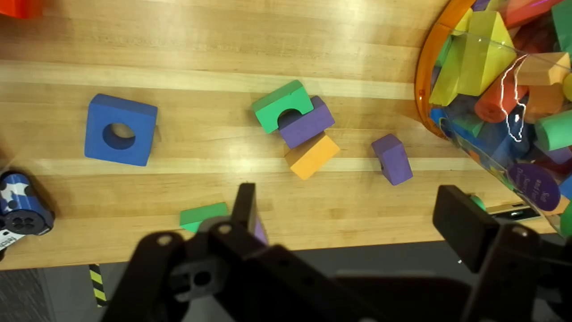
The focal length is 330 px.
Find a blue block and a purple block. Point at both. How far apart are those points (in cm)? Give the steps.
Blue block: at (112, 110), depth ~ 40.2 cm
Purple block: at (300, 128), depth ~ 45.6 cm
Offset across the image ~ 23.4 cm
Depth offset = 45.6 - 40.2 = 5.4 cm
Distance = sqrt(offset across the image**2 + depth offset**2) = sqrt(23.4**2 + 5.4**2) = 24.0 cm
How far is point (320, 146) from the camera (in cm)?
47.6
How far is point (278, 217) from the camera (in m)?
0.573
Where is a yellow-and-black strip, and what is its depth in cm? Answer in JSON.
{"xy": [98, 298], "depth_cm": 180.2}
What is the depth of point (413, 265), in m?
2.204
